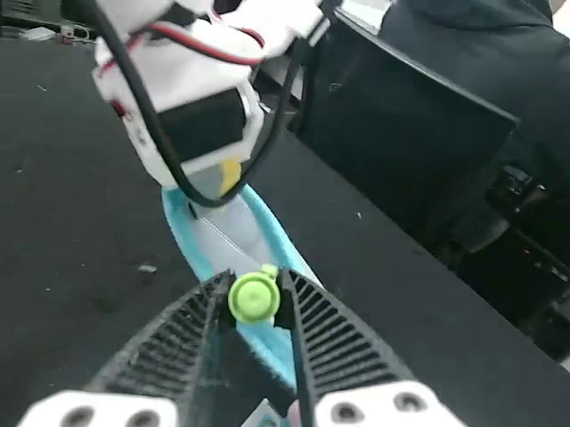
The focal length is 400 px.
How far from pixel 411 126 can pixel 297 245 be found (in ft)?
1.311

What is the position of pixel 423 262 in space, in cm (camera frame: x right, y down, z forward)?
(16.7, 6.2, 47.3)

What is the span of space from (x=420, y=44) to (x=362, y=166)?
24.2 cm

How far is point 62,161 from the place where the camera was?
1.270ft

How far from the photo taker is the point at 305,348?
0.310 ft

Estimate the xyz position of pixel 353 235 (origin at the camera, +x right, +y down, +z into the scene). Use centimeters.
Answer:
(8.4, 2.9, 46.5)

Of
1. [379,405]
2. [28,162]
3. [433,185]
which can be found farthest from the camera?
[433,185]

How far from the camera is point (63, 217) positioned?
13.26 inches

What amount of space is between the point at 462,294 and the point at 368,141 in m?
0.384

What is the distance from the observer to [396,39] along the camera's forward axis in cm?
76.4

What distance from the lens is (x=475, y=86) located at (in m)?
0.705

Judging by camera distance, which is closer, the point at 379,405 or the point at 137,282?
the point at 379,405

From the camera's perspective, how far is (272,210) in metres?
0.448

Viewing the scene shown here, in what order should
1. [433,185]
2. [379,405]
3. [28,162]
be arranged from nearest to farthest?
[379,405]
[28,162]
[433,185]

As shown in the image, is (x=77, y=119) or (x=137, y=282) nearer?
(x=137, y=282)

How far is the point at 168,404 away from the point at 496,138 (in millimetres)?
683

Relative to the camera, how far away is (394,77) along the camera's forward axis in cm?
68.9

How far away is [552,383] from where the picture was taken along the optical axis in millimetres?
394

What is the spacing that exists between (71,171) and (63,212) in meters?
0.058

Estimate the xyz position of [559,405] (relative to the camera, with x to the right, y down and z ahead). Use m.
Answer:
(0.262, 0.183, 0.375)

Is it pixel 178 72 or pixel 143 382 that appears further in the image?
pixel 178 72

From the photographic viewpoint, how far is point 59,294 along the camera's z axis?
0.284 metres
